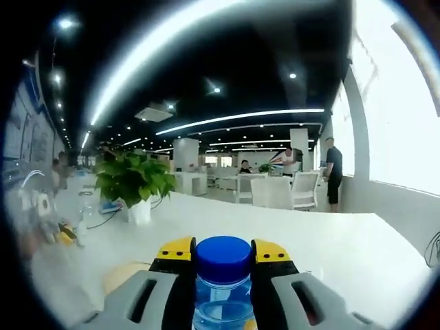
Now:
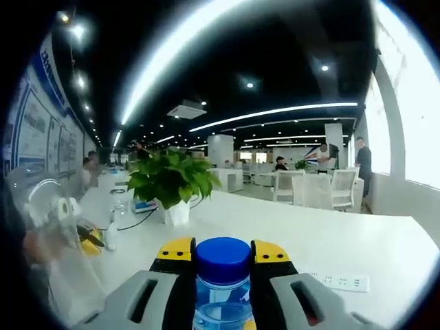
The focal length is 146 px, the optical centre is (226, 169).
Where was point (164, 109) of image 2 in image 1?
[133, 111]
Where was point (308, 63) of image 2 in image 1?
[277, 71]
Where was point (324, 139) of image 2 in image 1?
[289, 143]
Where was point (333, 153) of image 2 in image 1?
[297, 157]
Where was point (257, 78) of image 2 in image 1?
[225, 83]
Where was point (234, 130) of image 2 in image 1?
[200, 134]
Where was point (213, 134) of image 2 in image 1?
[179, 138]
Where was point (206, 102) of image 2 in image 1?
[173, 105]
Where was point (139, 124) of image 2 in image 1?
[108, 125]
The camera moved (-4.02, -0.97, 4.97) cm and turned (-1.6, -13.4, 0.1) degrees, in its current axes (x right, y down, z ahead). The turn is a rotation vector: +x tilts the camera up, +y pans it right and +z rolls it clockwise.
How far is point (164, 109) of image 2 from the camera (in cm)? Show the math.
Same point in image 1: (133, 111)
Lens distortion: too large to triangulate
Depth: about 377.0 cm
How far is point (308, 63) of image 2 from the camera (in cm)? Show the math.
Same point in image 1: (277, 71)
Lens distortion: too large to triangulate
Depth: about 188.9 cm
